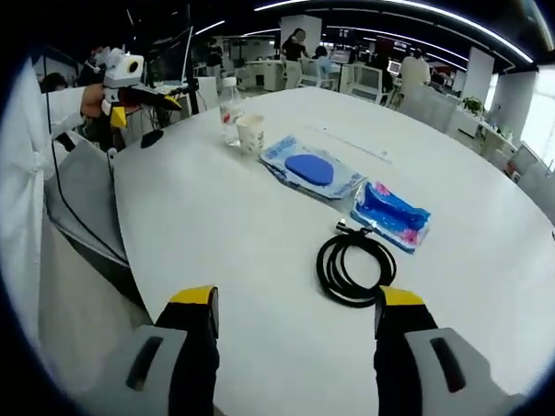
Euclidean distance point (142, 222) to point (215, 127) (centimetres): 41.6
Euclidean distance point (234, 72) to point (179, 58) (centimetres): 471.0
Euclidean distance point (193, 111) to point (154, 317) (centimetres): 89.9
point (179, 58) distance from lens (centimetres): 51.6
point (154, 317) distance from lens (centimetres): 19.0
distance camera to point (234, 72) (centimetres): 409.6
